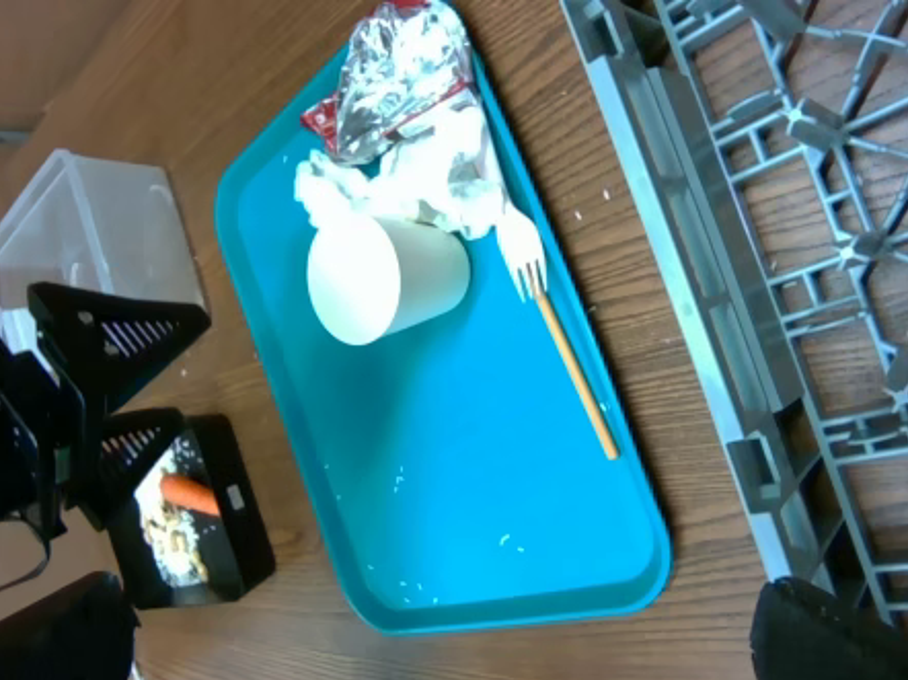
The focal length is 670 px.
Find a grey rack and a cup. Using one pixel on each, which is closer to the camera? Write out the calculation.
Grey rack: pixel (757, 379), depth: about 27.6 cm
Cup: pixel (387, 263), depth: about 36.8 cm
Depths: 27.6 < 36.8
Closer to the camera: grey rack
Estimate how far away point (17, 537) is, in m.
0.860
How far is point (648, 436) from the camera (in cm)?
38.4
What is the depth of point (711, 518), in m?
0.369
